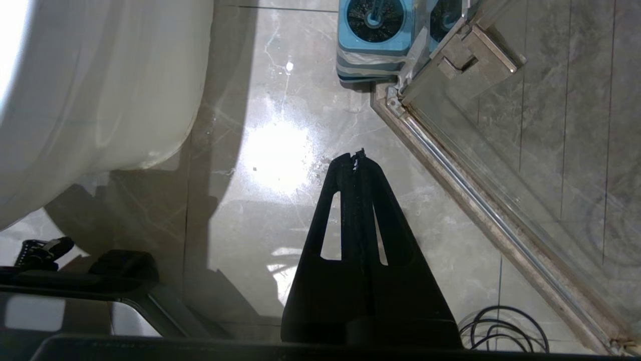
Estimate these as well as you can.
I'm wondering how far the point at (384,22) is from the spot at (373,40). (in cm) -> ~2.7 centimetres
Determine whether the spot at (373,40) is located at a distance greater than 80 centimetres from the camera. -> Nope
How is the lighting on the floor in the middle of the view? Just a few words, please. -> Bright, with a strong glare spot
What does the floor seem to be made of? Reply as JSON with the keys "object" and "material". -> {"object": "floor", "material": "glossy stone-look tile"}
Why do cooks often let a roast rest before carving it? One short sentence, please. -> Resting helps the meat hold on to its juices when it is cut.
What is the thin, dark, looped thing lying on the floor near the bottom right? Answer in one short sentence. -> It looks like a coiled black cable or cord.
